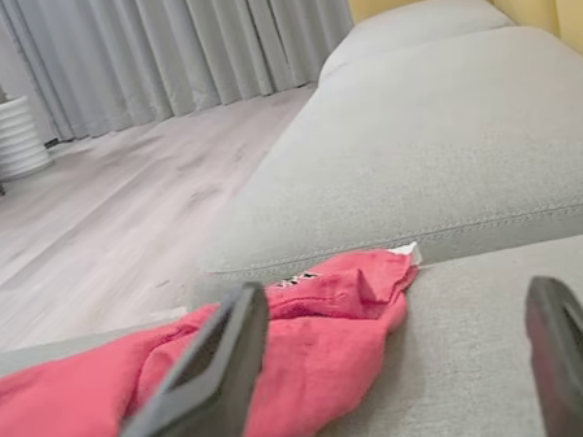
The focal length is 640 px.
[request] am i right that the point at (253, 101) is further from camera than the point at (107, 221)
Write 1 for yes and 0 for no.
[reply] 1
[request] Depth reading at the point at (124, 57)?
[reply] Around 3.83 meters.
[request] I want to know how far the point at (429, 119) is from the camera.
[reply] Around 0.79 meters.
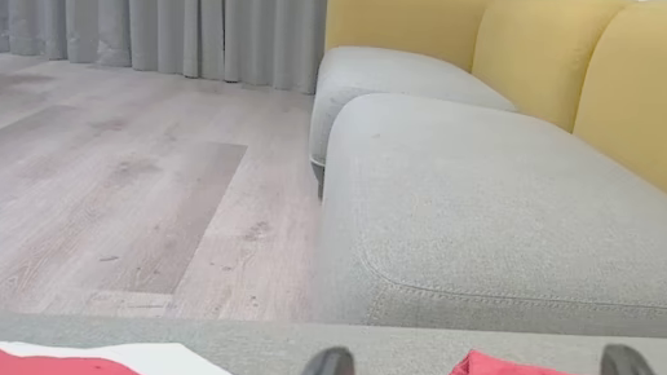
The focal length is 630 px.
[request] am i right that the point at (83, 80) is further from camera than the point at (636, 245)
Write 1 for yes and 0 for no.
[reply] 1
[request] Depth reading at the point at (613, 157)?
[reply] Around 1.32 meters.
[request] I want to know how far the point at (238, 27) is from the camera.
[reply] Around 3.56 meters.
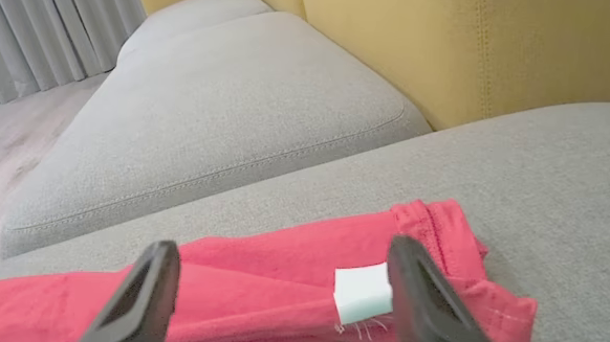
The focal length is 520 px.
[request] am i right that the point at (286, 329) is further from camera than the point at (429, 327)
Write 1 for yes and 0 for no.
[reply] 1
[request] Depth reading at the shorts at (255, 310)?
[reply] Around 0.23 meters.
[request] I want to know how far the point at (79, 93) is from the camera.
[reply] Around 3.03 meters.
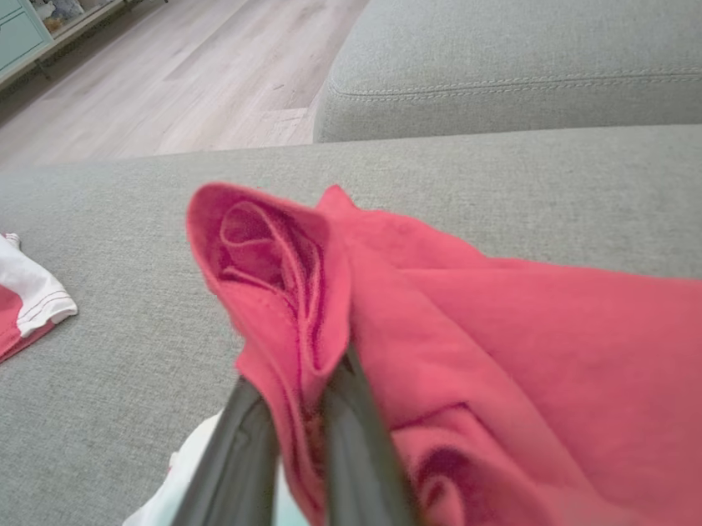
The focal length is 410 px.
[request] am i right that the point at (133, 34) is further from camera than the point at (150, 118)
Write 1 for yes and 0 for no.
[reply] 1
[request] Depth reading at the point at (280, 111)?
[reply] Around 1.15 meters.
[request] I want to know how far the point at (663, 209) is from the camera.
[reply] Around 0.19 meters.
